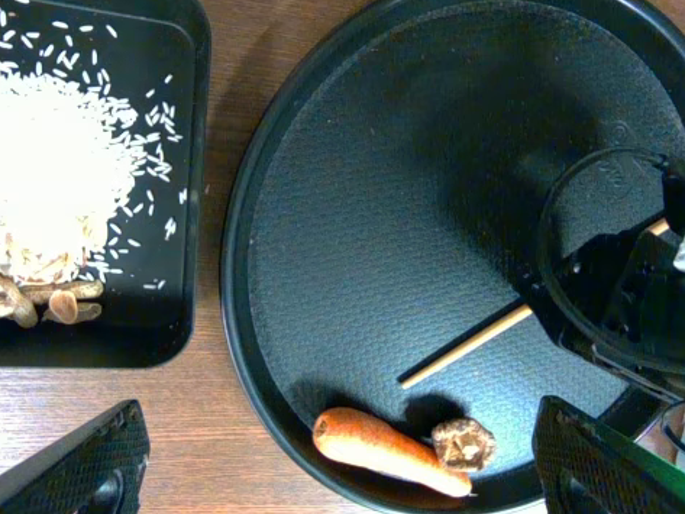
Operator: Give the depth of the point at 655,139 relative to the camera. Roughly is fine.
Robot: Roughly 32 cm
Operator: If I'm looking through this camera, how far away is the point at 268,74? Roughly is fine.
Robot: Roughly 26 cm
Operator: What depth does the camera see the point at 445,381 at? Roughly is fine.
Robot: Roughly 32 cm
